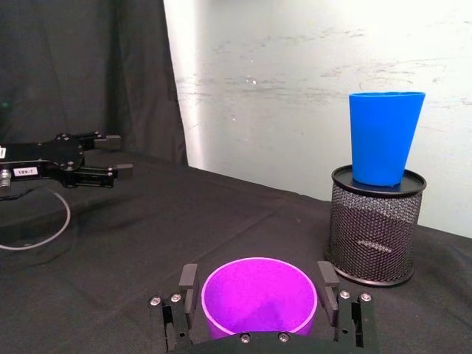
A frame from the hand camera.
The purple cup at (258, 294) or the blue cup at (384, 117), which one's closer?
That's the purple cup.
How big is the blue cup at (384, 117) along its longest side?
That's around 8 cm.
